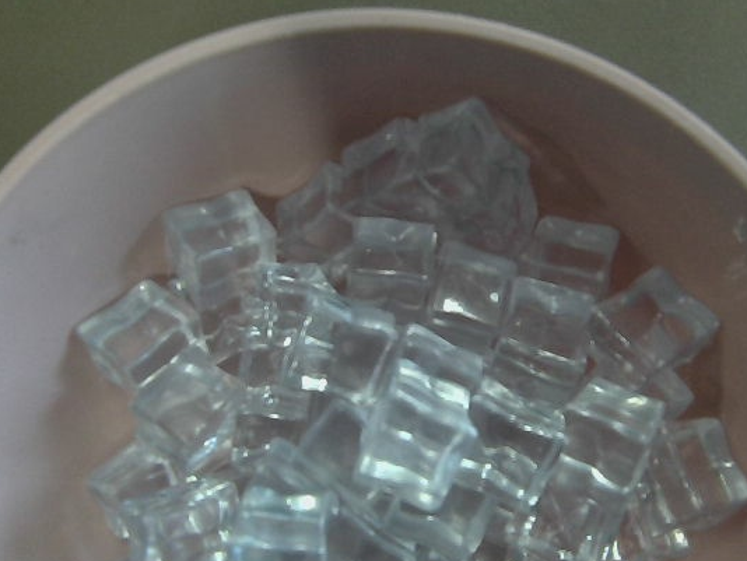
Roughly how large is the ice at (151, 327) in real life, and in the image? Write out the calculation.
Real size ~ 2.8 cm
Opposite edges: (94, 362), (188, 306)
Size in pixels = sqrt((188 - 94)**2 + (362 - 306)**2) = 109 px
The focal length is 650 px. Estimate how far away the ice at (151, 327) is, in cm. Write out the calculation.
Depth = focal length * real size / size in pixels = 650 * 2.8 / 109 = 16.7 cm
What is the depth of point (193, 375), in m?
0.174
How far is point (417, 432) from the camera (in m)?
0.154
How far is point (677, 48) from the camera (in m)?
0.212
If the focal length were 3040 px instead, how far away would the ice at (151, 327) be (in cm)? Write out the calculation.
Depth = focal length * real size / size in pixels = 3040 * 2.8 / 109 = 78.1 cm
